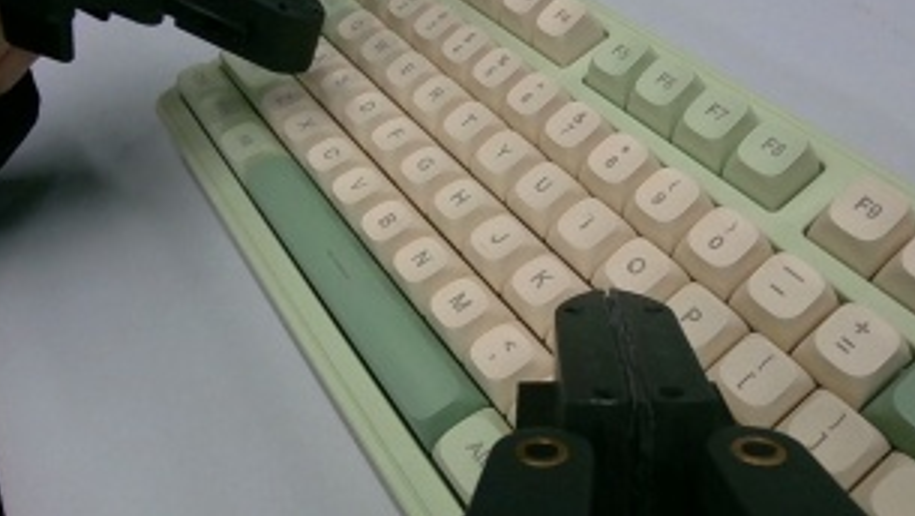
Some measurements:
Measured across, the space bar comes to 17 millimetres.
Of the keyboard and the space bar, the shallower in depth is the space bar.
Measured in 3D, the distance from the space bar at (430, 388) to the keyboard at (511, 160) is 70 millimetres.
